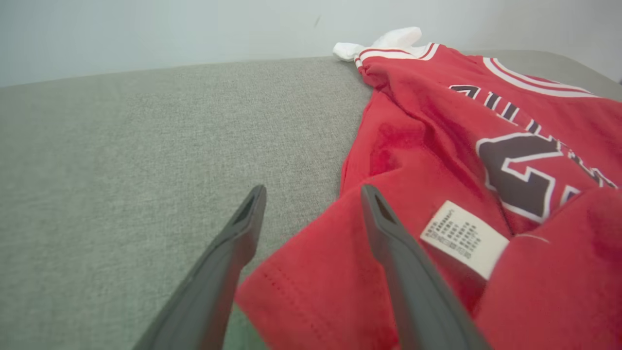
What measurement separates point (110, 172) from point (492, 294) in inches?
8.16

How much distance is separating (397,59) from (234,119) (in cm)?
17.8

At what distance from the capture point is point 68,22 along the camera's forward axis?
1.037 ft

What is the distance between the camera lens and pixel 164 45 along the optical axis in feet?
1.224

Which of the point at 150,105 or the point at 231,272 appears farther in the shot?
the point at 150,105

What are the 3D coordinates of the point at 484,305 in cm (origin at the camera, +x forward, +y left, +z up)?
(9.3, -7.1, -4.9)

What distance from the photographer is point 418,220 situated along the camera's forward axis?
12.4 centimetres

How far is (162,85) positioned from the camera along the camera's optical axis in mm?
211

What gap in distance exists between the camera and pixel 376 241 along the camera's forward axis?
86mm

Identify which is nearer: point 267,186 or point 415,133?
point 267,186

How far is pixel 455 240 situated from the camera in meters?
0.114

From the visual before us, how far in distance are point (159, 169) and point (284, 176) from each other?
0.075 m

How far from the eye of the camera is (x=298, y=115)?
0.189 meters

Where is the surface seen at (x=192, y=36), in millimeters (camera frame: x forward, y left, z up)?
(375, 193, 243)

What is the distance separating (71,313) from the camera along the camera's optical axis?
9.2 cm

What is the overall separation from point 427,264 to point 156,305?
10.7 centimetres

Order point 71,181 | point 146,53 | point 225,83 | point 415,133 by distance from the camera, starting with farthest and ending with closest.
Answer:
point 146,53, point 225,83, point 415,133, point 71,181

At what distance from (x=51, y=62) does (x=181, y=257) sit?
0.473 metres

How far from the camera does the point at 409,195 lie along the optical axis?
0.436 feet

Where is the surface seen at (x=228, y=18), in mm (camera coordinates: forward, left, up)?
(371, 133, 270)

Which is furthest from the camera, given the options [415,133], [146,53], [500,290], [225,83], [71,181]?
[146,53]

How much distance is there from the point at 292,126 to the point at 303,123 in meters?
0.010
